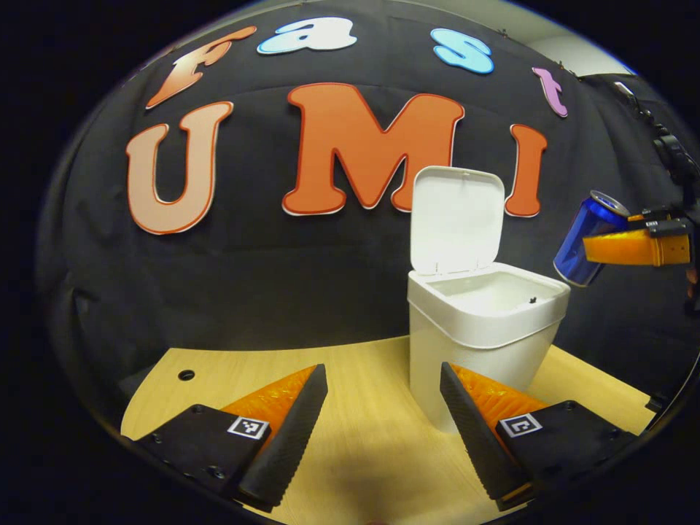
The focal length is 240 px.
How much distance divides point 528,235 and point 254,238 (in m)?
0.692

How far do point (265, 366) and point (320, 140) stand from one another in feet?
1.925

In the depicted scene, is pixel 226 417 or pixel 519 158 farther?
pixel 519 158

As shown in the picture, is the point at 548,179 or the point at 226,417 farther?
the point at 548,179

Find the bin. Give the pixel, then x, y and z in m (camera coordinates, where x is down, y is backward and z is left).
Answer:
[483,328], at (0.077, -0.201, -0.135)

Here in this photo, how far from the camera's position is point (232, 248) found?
42.7 centimetres

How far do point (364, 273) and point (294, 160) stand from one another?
301mm

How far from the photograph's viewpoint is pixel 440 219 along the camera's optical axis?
1.165 ft

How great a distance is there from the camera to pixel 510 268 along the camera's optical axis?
353 mm

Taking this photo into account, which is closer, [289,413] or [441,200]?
[289,413]

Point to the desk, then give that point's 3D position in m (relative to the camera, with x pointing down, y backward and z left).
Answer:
[352,378], at (0.304, -0.478, 0.002)

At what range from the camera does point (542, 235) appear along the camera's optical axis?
0.522 meters

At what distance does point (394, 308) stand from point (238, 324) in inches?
15.58

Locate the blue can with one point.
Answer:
(574,252)

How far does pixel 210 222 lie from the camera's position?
0.395 m

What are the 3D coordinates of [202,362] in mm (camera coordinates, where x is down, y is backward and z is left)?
(298, -490, 416)

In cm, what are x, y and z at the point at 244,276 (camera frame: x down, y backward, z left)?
(3.2, -45.9, 22.4)

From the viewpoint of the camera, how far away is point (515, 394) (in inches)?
3.09

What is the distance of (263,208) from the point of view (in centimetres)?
40.6

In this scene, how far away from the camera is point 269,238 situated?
434mm
